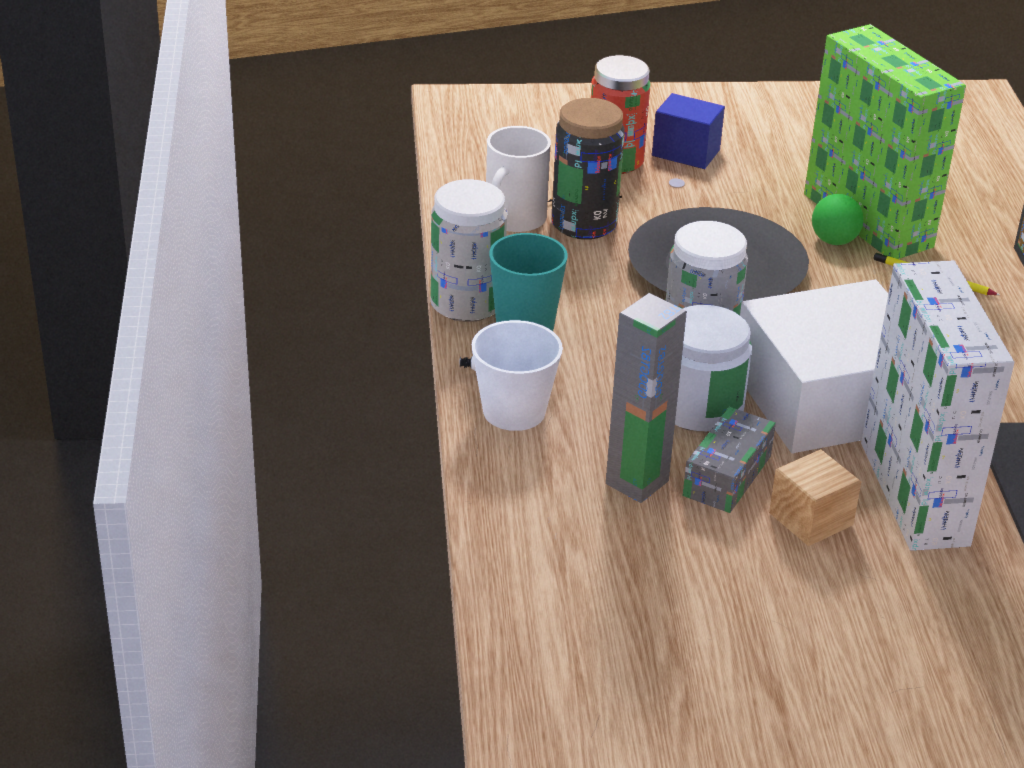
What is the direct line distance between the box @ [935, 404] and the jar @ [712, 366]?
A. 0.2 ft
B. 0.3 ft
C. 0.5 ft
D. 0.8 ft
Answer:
D.
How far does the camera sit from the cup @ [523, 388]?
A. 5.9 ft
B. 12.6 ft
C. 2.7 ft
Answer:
A.
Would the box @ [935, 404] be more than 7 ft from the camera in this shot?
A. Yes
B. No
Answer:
B.
